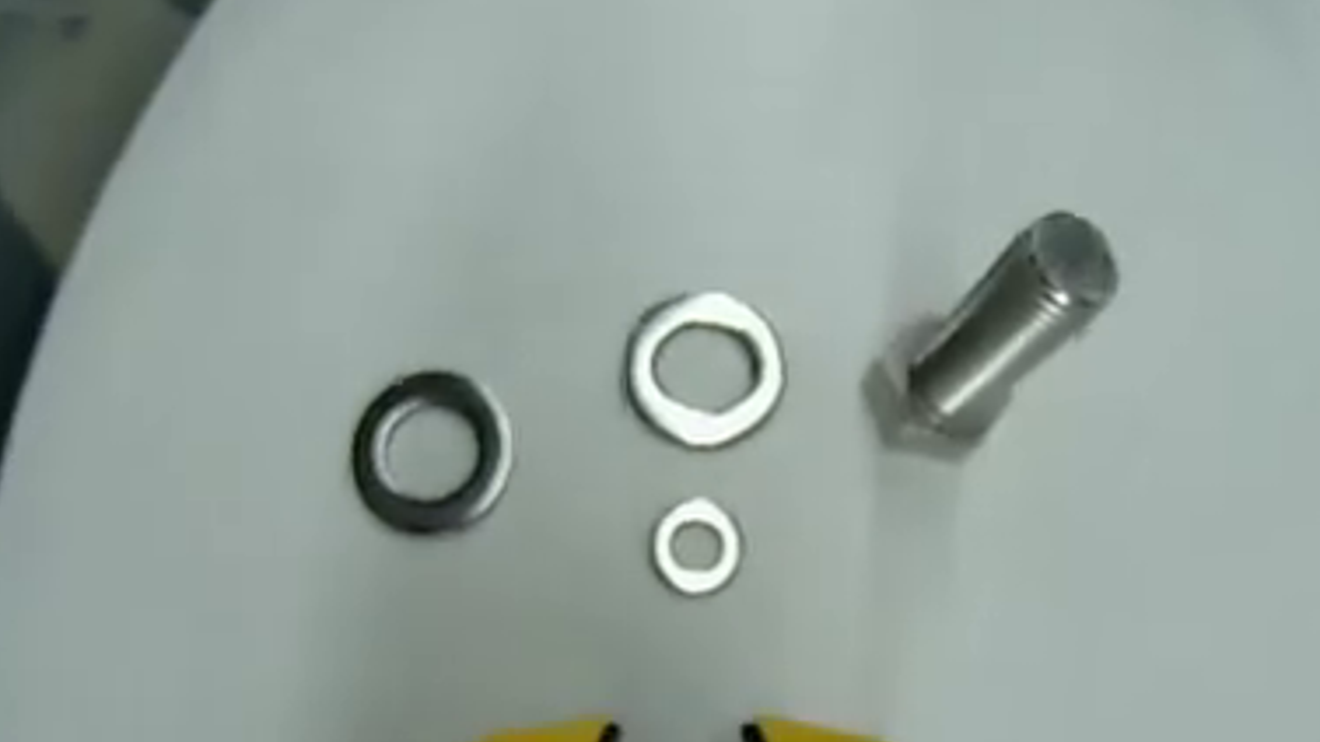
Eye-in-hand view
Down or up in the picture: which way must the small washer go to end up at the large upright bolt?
up
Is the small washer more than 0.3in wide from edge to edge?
yes
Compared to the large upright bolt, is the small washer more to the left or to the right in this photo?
left
